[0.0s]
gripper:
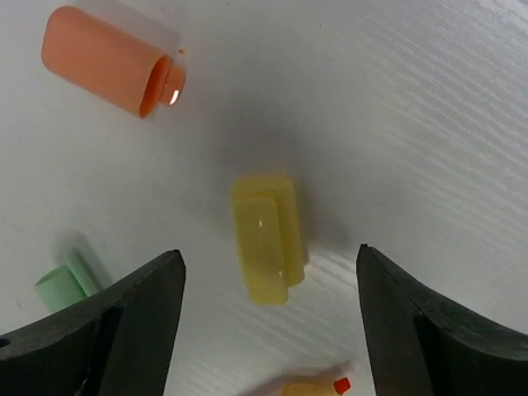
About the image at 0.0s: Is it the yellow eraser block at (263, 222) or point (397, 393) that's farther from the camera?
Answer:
yellow eraser block at (263, 222)
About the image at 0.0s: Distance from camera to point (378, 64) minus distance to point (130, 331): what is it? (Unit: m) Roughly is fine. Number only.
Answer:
0.04
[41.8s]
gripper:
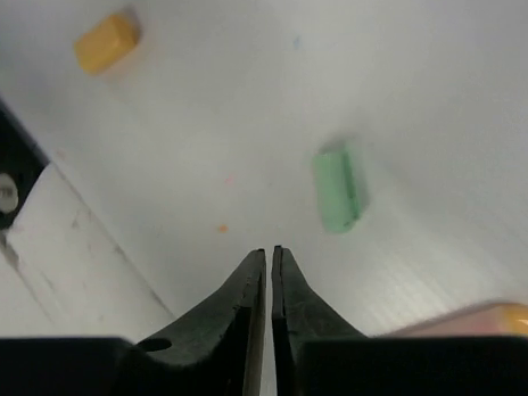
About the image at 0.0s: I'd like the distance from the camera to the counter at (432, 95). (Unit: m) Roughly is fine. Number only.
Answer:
0.14
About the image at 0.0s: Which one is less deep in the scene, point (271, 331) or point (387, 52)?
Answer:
point (387, 52)
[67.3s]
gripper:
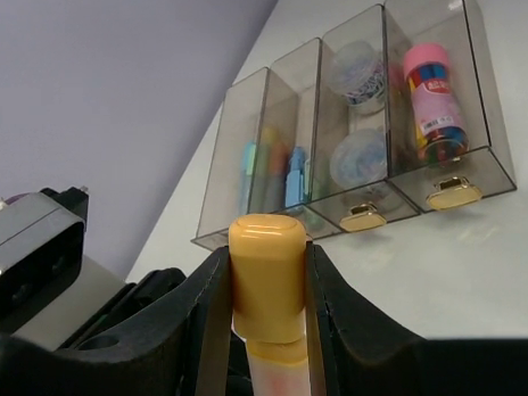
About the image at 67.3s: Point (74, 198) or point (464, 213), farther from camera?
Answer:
point (464, 213)
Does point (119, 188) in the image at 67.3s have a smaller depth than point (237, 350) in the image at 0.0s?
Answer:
No.
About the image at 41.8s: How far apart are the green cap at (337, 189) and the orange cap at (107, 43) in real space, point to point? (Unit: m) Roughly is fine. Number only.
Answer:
0.18
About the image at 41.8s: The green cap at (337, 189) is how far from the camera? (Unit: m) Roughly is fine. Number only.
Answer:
0.22
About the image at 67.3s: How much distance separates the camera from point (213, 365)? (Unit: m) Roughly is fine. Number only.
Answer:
0.10
